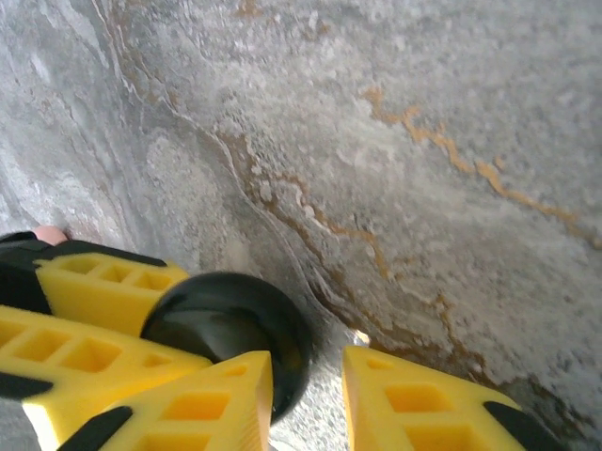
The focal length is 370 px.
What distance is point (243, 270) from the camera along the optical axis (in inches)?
4.94

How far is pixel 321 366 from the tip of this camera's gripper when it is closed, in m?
0.018

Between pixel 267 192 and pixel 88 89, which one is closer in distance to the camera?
pixel 267 192

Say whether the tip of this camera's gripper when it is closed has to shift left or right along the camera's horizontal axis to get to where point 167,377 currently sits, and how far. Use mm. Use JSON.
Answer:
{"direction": "left", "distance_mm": 32}

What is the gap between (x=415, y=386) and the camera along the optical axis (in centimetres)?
7.1

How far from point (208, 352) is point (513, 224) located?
7.4cm

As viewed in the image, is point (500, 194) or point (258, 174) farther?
point (258, 174)

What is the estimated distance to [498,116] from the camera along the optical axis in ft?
0.207

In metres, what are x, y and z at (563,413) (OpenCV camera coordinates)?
(0.048, 0.034, 0.067)

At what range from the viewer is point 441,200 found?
7.3 cm

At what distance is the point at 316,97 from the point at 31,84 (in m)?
0.252

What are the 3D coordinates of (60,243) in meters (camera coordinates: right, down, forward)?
(-0.085, 0.006, 0.128)

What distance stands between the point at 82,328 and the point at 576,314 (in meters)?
0.108

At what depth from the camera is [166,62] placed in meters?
0.129

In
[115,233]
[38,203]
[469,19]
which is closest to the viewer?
[469,19]

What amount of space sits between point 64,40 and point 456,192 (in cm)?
21.3

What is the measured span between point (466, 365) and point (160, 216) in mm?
130

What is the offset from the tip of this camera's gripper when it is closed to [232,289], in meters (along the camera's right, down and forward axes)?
(-0.019, -0.019, 0.003)

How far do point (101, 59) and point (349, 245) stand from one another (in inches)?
5.86

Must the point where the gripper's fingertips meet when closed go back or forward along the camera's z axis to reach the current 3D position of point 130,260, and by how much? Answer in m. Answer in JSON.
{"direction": "forward", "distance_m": 0.034}

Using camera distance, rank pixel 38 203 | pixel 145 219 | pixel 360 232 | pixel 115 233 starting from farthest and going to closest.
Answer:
pixel 38 203 > pixel 115 233 > pixel 145 219 > pixel 360 232

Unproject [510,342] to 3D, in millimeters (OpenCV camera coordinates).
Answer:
(40, 23, 70)

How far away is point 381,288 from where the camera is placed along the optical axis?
0.088 meters

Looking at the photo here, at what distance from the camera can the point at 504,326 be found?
0.070 m

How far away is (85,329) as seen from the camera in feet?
0.304

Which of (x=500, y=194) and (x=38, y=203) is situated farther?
(x=38, y=203)

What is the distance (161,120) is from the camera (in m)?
0.140
